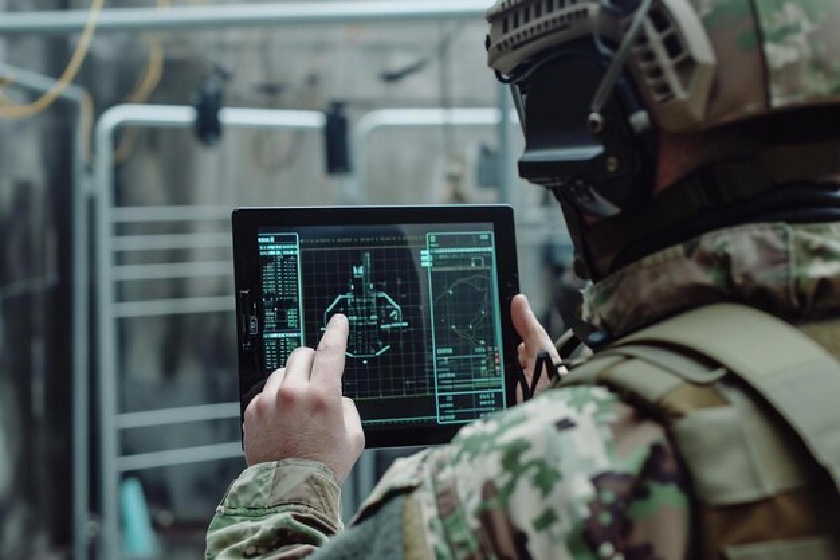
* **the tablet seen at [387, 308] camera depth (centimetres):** 145
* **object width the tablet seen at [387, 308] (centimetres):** 25
